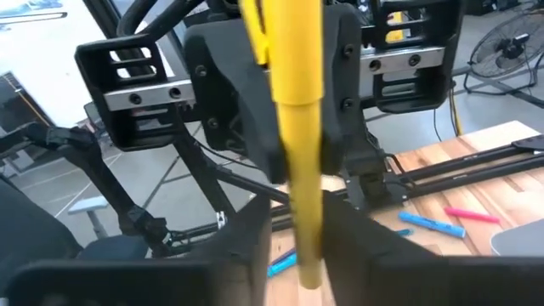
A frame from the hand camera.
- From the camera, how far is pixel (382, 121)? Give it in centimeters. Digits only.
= 273
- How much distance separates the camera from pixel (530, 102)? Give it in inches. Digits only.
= 85
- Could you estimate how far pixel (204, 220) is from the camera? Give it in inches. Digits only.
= 97
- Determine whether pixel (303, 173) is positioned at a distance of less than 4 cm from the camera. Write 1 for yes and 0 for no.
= 0
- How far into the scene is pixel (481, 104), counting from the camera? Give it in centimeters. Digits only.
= 239
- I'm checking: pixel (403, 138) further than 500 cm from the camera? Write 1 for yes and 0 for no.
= 0
